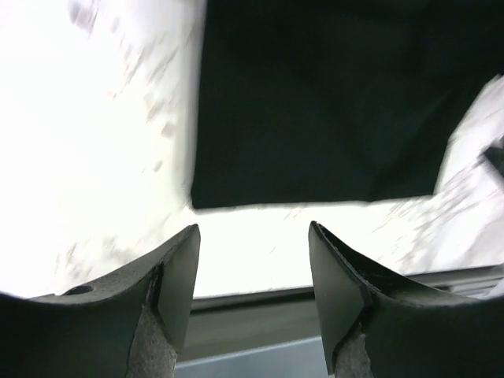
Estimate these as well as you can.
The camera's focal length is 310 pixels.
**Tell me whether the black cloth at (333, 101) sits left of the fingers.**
no

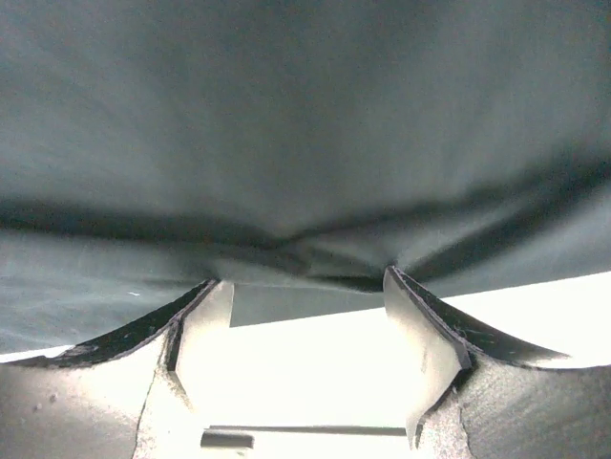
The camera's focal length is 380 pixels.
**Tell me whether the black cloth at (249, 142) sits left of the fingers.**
yes

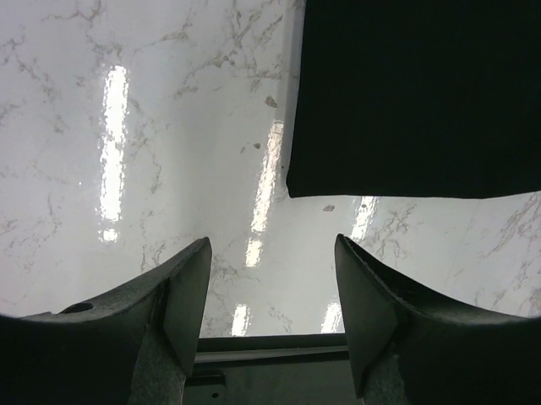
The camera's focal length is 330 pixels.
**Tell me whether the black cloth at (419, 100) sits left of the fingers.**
no

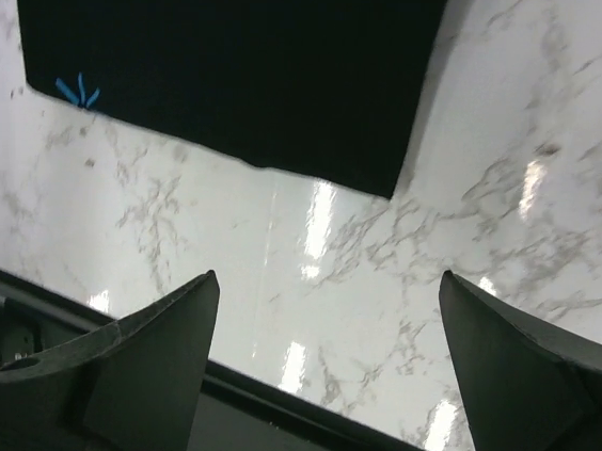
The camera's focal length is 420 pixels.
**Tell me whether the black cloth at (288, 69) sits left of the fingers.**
yes

